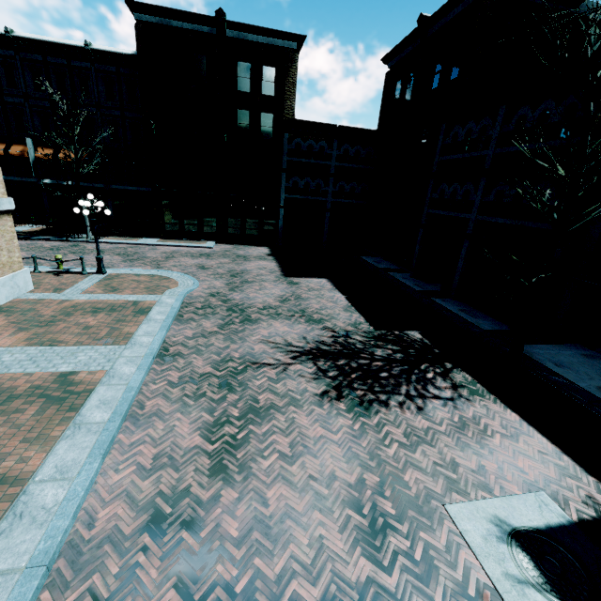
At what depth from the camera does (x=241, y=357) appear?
29.2ft

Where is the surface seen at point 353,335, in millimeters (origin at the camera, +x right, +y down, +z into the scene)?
(1927, 1279, 10914)

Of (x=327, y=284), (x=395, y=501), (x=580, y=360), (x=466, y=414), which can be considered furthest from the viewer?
(x=327, y=284)

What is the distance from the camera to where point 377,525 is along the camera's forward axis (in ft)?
15.3

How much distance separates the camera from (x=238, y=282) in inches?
623

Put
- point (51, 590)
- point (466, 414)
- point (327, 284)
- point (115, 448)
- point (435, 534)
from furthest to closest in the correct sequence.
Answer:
1. point (327, 284)
2. point (466, 414)
3. point (115, 448)
4. point (435, 534)
5. point (51, 590)

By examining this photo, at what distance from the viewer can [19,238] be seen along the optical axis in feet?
68.0

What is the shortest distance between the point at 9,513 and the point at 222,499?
292 cm

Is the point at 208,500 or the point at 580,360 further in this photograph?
the point at 580,360

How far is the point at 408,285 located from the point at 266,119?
17.0 m

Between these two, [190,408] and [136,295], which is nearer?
[190,408]

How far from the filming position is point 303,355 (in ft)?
30.6

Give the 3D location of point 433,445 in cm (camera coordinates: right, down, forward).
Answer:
(278, 304, 630)

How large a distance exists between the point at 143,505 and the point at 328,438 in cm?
342

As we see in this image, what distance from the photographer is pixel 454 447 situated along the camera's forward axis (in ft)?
20.6

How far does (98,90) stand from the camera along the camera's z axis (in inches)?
940

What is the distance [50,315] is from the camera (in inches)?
401

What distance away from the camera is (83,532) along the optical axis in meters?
4.23

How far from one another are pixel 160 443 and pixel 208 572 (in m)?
2.51

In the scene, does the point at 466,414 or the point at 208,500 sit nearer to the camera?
the point at 208,500

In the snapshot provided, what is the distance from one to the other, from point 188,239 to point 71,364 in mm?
19069

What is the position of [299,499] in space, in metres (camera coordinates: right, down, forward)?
(-0.02, 3.28, 4.96)

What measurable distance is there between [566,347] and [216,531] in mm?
13072
